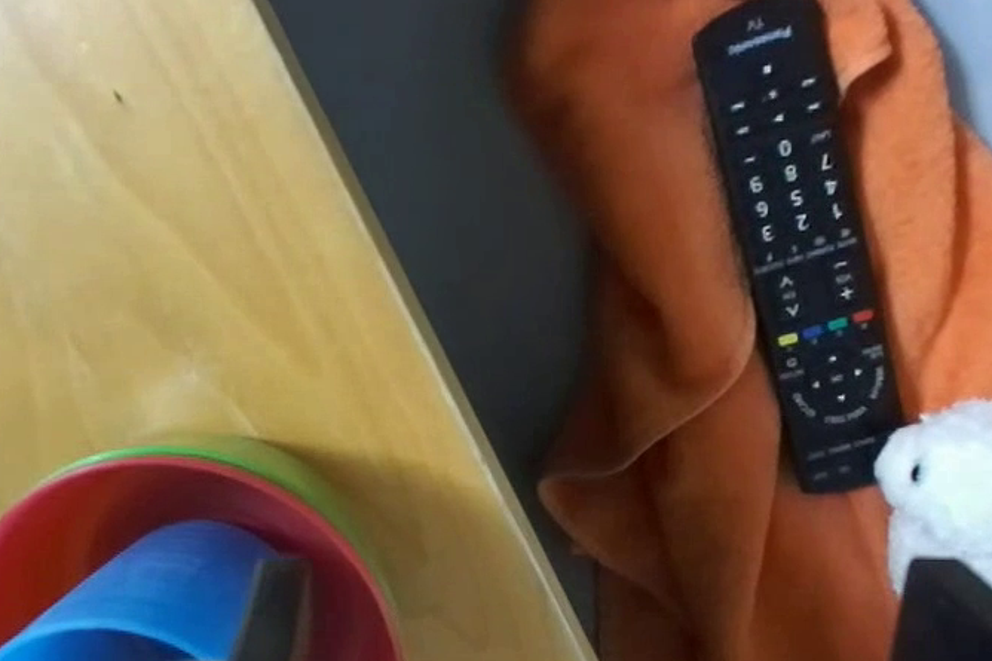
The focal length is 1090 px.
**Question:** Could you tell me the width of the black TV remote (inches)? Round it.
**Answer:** 2 in.

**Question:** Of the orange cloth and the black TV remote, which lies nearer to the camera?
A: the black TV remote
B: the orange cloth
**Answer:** A

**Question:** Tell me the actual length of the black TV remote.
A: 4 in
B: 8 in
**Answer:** B

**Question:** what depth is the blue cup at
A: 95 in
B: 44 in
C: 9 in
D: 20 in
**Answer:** C

